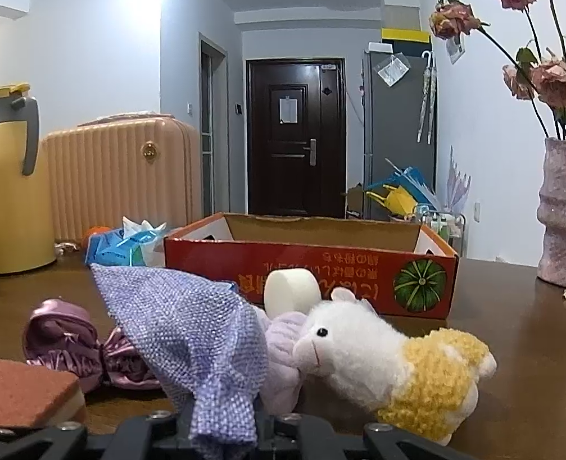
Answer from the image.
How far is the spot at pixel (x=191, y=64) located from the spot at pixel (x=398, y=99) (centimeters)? That's roughly 176.1cm.
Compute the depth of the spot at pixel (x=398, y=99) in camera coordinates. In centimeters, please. Depth: 305.3cm.
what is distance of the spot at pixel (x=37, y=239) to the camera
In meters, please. Estimated at 0.596m.
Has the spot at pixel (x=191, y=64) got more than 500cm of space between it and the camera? No
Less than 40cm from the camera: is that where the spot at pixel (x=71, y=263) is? No
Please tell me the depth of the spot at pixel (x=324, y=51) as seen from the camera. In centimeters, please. The depth is 472.9cm.
